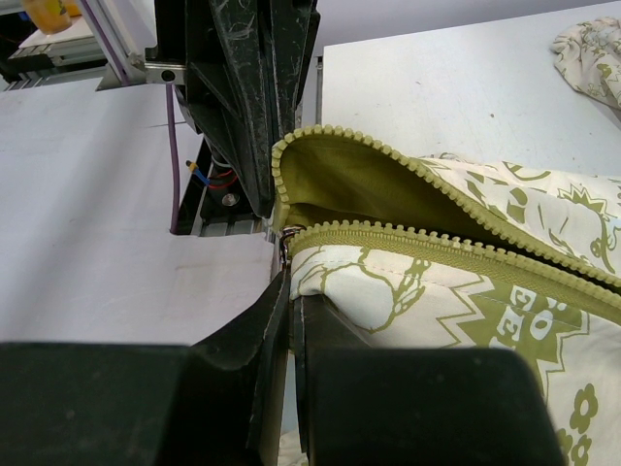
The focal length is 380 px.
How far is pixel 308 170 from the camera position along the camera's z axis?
0.465 ft

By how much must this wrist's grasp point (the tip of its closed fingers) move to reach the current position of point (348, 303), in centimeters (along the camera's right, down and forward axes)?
(1.8, 0.3, -3.6)

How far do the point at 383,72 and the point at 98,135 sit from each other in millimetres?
452

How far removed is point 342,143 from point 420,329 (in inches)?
2.66

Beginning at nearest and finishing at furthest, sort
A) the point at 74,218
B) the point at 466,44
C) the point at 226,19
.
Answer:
1. the point at 226,19
2. the point at 74,218
3. the point at 466,44

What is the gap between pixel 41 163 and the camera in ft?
1.871

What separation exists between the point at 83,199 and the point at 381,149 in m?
0.486

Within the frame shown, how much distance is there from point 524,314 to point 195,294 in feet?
0.994

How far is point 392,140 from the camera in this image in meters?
0.458

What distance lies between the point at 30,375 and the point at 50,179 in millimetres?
622

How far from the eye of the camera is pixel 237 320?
95 millimetres

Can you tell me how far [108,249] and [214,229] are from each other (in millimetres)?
126

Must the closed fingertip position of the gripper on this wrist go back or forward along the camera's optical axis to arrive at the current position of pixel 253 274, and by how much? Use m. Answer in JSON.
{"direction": "forward", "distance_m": 0.217}

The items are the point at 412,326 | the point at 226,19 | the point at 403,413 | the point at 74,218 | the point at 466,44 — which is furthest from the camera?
the point at 466,44

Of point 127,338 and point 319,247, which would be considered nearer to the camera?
point 319,247

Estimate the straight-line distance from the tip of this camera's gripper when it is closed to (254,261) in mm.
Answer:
232

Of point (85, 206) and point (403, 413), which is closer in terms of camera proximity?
point (403, 413)

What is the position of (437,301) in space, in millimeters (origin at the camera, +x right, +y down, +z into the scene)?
(39, 19, 116)

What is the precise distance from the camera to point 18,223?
48.5 cm

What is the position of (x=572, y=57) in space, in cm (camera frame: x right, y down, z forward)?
(34.3, -23.7, 49.3)

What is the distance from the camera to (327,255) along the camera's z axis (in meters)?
0.121

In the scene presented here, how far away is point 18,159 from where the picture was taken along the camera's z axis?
58.9 cm

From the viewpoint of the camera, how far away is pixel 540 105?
0.452 meters

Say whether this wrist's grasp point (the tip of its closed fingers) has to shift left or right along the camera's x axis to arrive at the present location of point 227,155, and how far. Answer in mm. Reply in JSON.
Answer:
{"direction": "left", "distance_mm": 32}

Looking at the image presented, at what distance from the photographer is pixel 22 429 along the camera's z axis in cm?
3.0

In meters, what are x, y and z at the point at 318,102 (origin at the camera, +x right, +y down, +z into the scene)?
(0.011, -0.197, 0.549)

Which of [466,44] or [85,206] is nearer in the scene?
[85,206]
